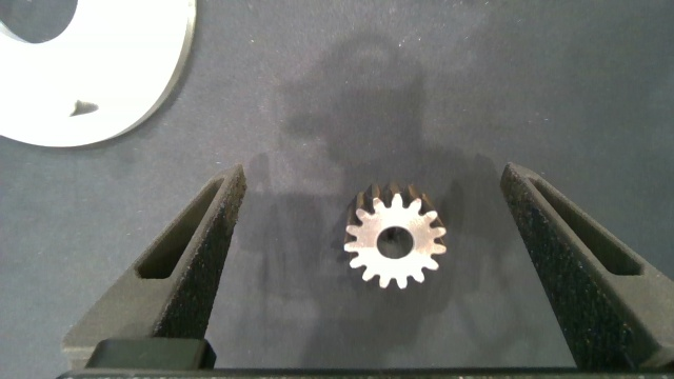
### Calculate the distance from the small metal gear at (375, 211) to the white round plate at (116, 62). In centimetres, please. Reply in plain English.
About 12.5 cm, straight-line.

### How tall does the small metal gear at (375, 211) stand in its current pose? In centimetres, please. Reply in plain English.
It stands 2.5 cm high.

